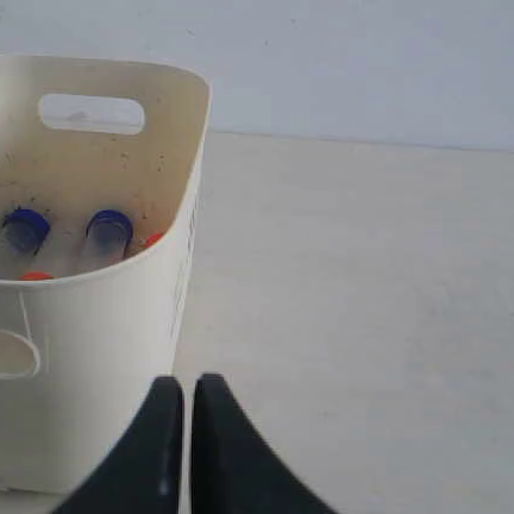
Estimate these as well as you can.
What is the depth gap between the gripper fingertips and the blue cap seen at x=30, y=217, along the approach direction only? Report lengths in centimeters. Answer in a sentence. Depth-wise, along the approach, the blue cap seen at x=30, y=217 lies in front of the fingers by 33.3 cm.
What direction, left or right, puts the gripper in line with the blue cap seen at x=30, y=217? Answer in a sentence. With the gripper as reference, the blue cap seen at x=30, y=217 sits to the left.
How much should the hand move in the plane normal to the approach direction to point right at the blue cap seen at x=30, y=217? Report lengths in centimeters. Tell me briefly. You'd move 12.1 cm left and 5.4 cm down.
